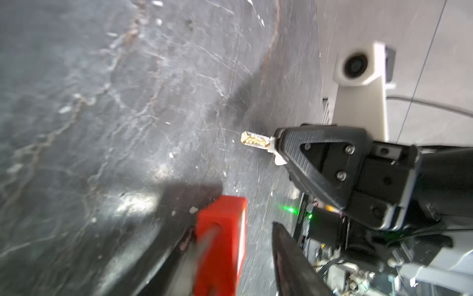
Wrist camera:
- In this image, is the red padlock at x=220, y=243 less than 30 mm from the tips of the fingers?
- yep
